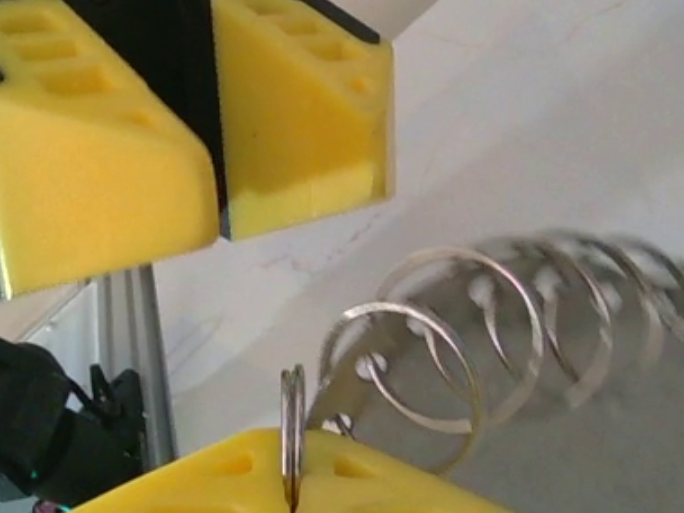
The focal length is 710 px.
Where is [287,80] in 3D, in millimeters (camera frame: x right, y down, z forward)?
(-11, -34, 135)

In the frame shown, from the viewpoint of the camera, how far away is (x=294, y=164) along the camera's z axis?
141 mm

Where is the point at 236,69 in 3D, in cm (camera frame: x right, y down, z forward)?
(-2.3, -4.0, 14.9)

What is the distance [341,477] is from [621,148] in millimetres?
394

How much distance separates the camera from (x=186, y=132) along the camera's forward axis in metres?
0.100

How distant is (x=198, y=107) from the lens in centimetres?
16.7

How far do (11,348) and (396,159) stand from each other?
31.2cm

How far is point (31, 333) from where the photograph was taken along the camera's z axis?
0.775m

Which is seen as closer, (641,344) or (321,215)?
(321,215)

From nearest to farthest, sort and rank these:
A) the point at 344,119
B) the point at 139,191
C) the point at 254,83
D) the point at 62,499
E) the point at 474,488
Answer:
the point at 139,191 < the point at 344,119 < the point at 254,83 < the point at 474,488 < the point at 62,499

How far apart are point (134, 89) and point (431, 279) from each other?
35.1 cm

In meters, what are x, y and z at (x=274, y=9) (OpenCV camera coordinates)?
(-0.014, -0.053, 0.147)

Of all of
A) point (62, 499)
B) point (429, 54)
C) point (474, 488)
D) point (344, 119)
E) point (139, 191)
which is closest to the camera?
point (139, 191)

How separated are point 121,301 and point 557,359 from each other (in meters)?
0.474

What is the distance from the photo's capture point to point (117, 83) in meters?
0.108

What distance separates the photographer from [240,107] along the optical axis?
15.1cm

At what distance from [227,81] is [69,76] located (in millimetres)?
51

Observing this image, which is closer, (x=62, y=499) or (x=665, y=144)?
(x=665, y=144)

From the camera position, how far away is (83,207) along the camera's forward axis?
100 millimetres

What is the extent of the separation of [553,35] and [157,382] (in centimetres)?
41.1

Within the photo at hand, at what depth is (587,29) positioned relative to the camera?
50.5cm

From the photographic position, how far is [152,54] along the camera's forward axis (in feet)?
0.535
